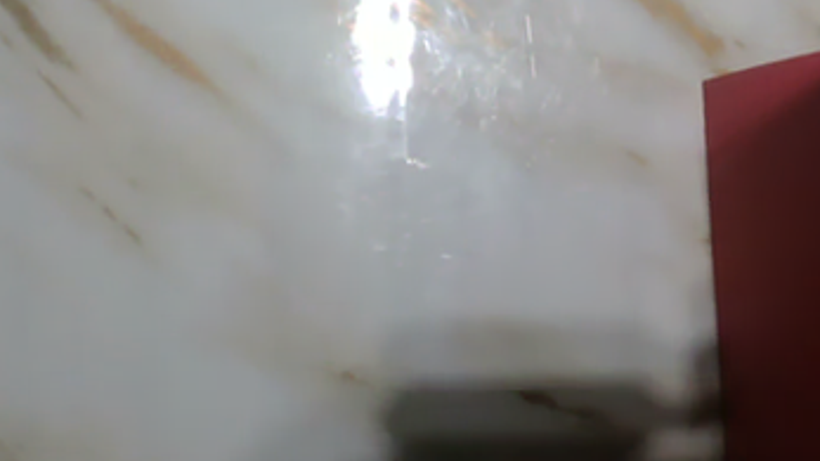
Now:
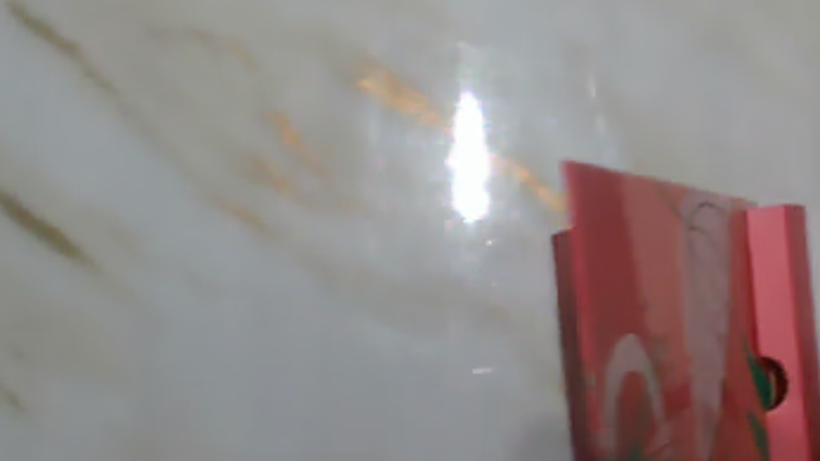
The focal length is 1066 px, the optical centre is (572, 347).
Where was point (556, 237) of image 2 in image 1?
[707, 83]
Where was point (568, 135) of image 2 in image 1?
out of view
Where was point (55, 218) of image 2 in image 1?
[175, 37]
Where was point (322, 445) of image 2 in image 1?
[457, 295]
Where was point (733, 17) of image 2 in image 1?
out of view
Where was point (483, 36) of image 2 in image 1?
out of view
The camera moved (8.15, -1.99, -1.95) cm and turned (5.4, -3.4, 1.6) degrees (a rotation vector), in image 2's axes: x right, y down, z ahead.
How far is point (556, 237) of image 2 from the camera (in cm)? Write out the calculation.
Same point in image 1: (707, 83)
Lens distortion: small
Without the rotation = (707, 83) rotated by (-5.4, 3.4, -1.6) degrees = (763, 181)
Parallax in x = 763 − 556 = 207 px
Pixels from centre = 763 − 572 = 191 px
Depth = (focal length × move right − pixels from centre × move ahead) ÷ parallax = (1066 × 8.15 − 191 × (-1.95)) ÷ 207 = (8687.9 − (-372.45)) ÷ 207 = 9060.35 ÷ 207 = 43.8 cm
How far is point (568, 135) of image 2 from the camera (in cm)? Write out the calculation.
Same point in image 1: out of view, so can't triangulate
Depth ≈ 43.5 cm
